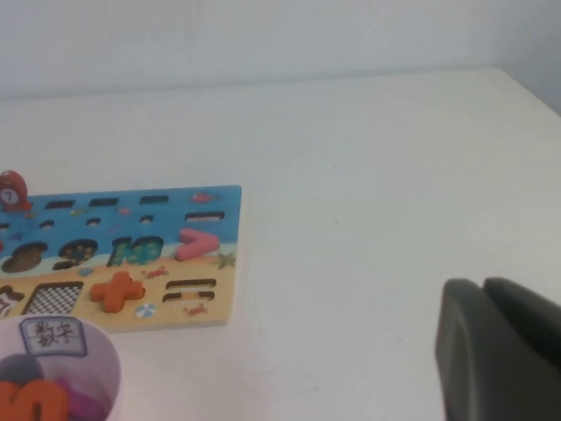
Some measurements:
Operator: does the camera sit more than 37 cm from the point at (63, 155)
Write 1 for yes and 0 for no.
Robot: 1
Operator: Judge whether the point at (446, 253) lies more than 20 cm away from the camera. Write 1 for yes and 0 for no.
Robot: 1
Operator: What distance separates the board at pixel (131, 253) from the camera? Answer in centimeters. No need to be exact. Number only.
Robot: 41
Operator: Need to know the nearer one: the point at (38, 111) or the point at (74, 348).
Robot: point at (74, 348)
